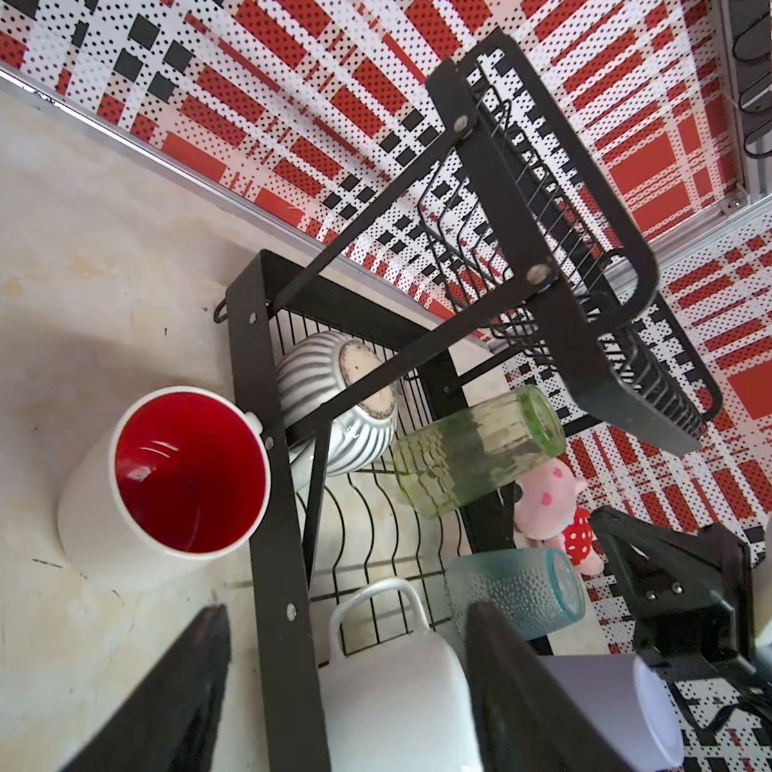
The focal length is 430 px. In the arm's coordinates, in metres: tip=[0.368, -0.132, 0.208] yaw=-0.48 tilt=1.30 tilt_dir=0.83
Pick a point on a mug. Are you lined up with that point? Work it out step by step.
Mug: pixel (332, 360)
Spot straight below the gripper: (62, 716)
Error right in the picture ≈ 0.067 m
Error up in the picture ≈ 0.184 m
Picture right, in the arm's axes = (cos(yaw), sin(yaw)) = (cos(-0.48), sin(-0.48)) = (0.887, -0.462)
Picture up, in the arm's axes = (-sin(yaw), cos(yaw)) = (0.462, 0.887)
Move = error right × picture right + error up × picture up = 0.067 × (0.887, -0.462) + 0.184 × (0.462, 0.887) = (0.144, 0.132) m
Goal = tip + move = (0.368, -0.132) + (0.144, 0.132) = (0.512, 0.000) m
Distance to move = √(0.144² + 0.132²) = 0.195 m
Lined up (within 0.02 m)? 0.195 ≥ 0.02, so no
